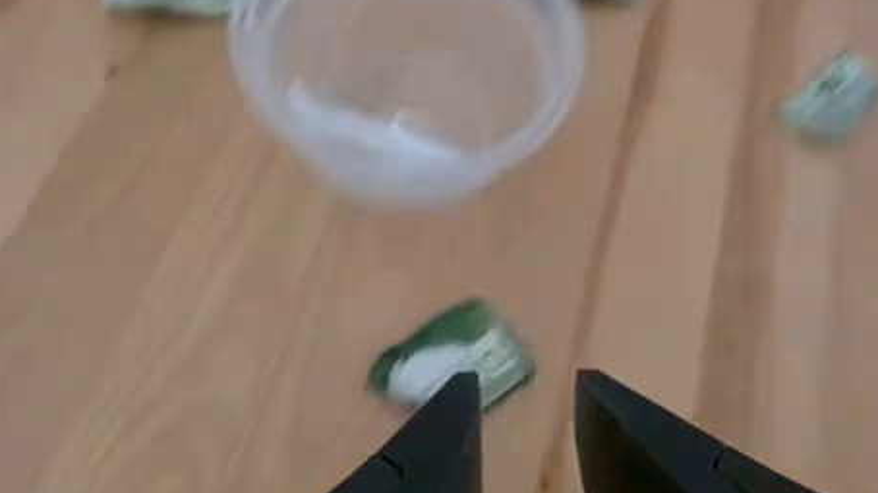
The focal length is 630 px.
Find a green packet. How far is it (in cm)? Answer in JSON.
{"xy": [467, 341], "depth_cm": 21.2}
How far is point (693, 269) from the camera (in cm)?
23.9
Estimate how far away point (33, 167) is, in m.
0.21
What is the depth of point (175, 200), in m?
0.21
